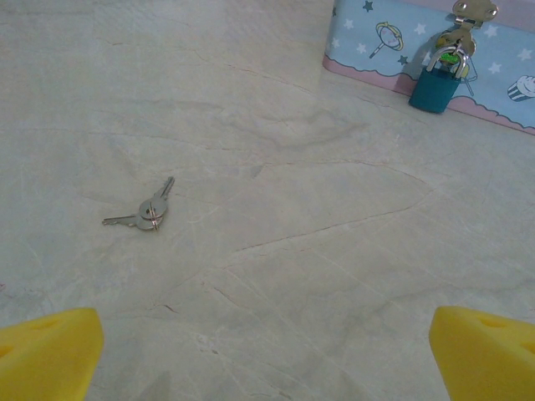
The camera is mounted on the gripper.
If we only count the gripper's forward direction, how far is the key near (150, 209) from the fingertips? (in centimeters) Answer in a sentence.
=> Projected onto the approach axis, the distance from the fingertips to the key near (150, 209) comes to 8.7 centimeters.
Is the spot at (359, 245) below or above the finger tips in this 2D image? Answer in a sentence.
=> The spot at (359, 245) appears above the finger tips in the 2D image.
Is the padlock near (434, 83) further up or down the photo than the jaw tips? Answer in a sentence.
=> The padlock near (434, 83) is further up in the photo.
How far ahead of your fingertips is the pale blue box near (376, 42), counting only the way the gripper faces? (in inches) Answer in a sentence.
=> Along the gripper's pointing direction, the pale blue box near (376, 42) lies ahead of the fingertips by 7.1 inches.
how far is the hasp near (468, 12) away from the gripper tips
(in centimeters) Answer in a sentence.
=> Distance from the claw tips to the hasp near (468, 12) is estimated at 20.7 centimeters.
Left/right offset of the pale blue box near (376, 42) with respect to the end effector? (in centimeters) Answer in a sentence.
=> The TCP must translate sideways to align with the pale blue box near (376, 42), by 7.7 centimeters to the right.
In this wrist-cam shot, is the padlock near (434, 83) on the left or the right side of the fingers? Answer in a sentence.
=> Relative to my fingers, the padlock near (434, 83) is on my right.
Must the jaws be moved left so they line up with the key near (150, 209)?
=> yes
